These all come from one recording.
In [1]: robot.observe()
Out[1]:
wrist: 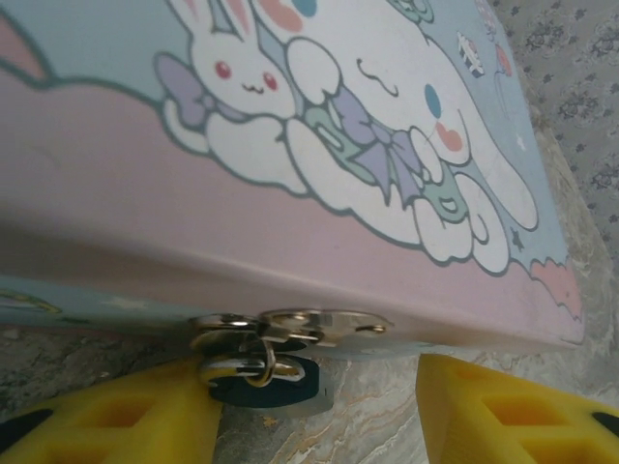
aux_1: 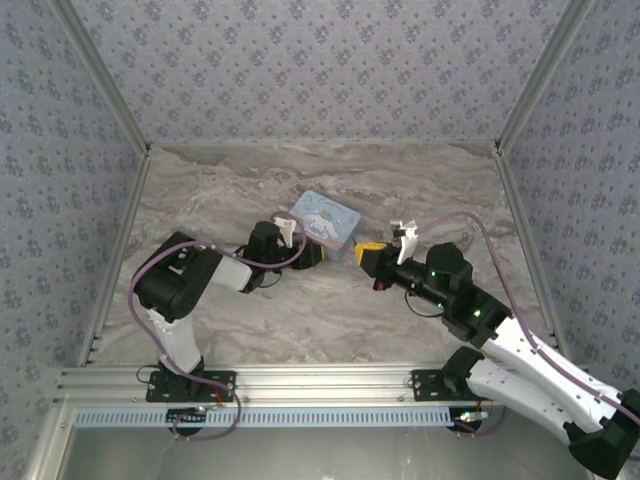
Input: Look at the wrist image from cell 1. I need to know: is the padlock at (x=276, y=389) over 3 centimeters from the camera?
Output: yes
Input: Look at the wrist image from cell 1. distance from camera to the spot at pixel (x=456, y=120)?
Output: 8.3 centimeters
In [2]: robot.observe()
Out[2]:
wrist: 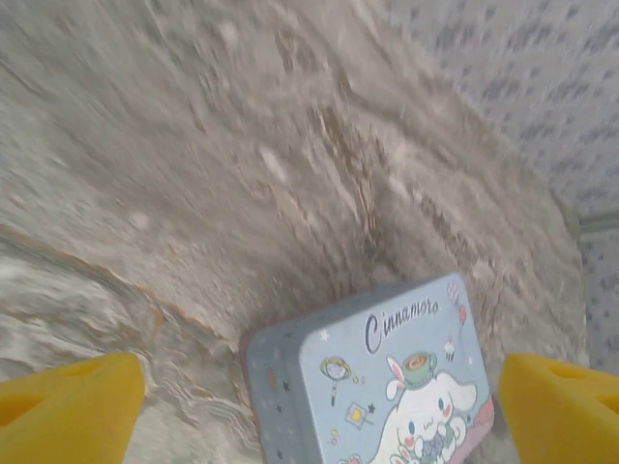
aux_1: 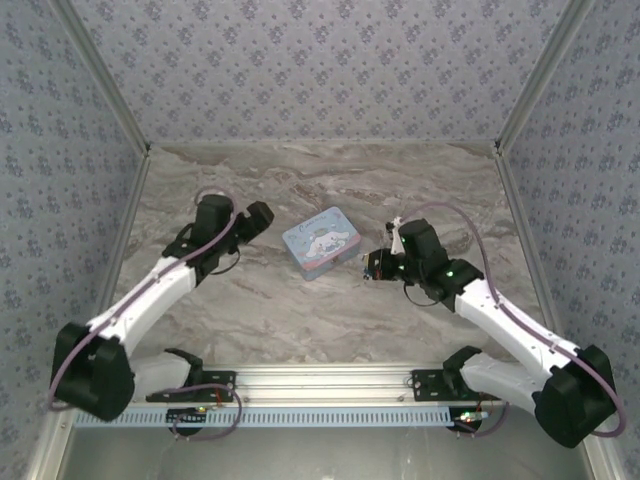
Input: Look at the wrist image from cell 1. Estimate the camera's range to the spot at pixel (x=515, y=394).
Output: 6.9 centimeters
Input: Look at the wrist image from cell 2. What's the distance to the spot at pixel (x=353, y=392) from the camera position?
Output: 21.8 centimeters
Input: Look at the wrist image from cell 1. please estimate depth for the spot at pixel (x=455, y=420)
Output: 6.9 centimeters
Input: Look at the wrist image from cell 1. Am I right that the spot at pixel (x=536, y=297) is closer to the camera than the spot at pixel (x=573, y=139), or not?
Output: yes
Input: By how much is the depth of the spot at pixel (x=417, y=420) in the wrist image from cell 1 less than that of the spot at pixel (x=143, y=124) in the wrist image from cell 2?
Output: 9.2 centimeters
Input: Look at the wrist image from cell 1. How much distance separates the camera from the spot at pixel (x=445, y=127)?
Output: 7.8 centimeters
